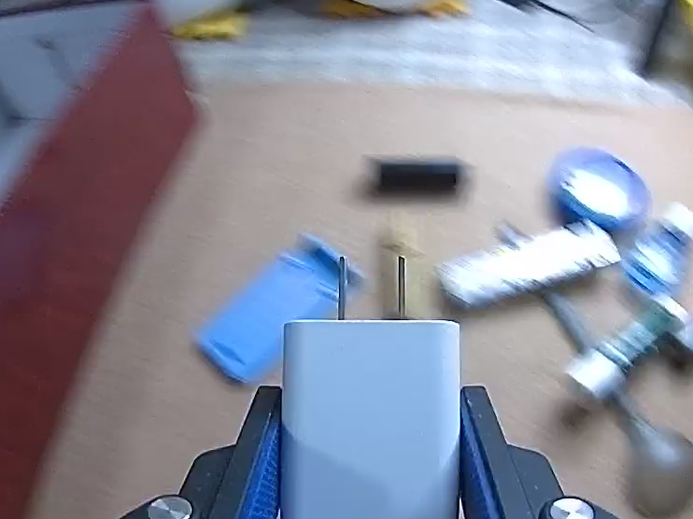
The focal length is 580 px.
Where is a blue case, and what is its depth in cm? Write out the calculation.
Location: (264, 312)
Edge pixels: (214, 368), (342, 256)
Span in pixels = sqrt((342 - 214)^2 + (368 - 256)^2) = 170 px
Physical span ≈ 8.3 cm
Distance from the camera = focal length * physical span / span in pixels = 580 * 8.3 / 170 = 28.3 cm
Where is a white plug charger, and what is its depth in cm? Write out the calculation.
Location: (369, 438)
Edge pixels: (283, 437), (459, 441)
Span in pixels = sqrt((459 - 283)^2 + (441 - 437)^2) = 176 px
Physical span ≈ 3.0 cm
Distance from the camera = focal length * physical span / span in pixels = 580 * 3.0 / 176 = 9.9 cm
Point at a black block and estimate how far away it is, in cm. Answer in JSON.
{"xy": [416, 176], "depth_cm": 30.4}
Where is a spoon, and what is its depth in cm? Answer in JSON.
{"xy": [657, 461], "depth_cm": 21.7}
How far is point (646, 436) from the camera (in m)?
0.225
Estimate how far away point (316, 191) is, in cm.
32.1
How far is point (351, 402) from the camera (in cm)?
9.7
